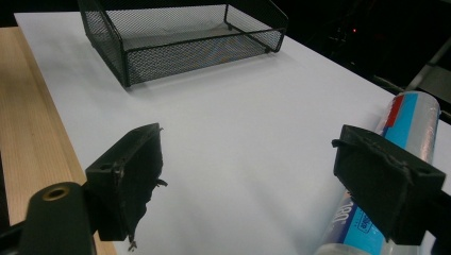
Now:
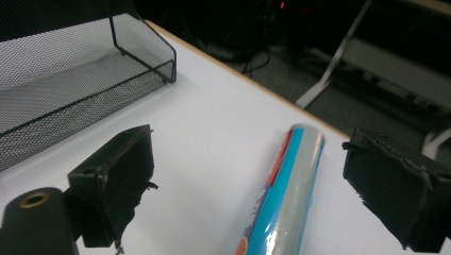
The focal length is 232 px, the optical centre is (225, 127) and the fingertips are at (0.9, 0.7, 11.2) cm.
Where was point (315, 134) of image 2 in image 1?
[430, 100]
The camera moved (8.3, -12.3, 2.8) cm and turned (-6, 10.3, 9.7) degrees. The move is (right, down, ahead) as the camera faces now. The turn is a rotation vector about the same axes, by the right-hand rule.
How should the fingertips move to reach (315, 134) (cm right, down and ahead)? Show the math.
Match in image 1: (430, 100)
Lens distortion: small
Corrected for the turn = (430, 100) rotated by (6, -10.3, -9.7) degrees = (361, 52)
Parallax in y = 52 - 134 = -82 px
Pixels from centre = 52 - 127 = -75 px
Depth = (focal length * move down - pixels from centre * move ahead) / parallax = (232 * (-12.3) - (-75) * 2.8) / (-82) = (-2853.6 - (-210)) / (-82) = -2643.6 / (-82) = 32.2 cm
Right of the camera = (x - centre x) * depth / focal length = (315 - 225) * 32.2 / 232 = 12.5 cm
Down from the camera = (y - centre y) * depth / focal length = (134 - 127) * 32.2 / 232 = 1.0 cm
From the fingertips = (right, down, depth) - fingertips = (12.5, 1.0, 32.2) - (0.9, 0.7, 11.2) = (11.6, 0.3, 21.0) cm
Between the fingers? no
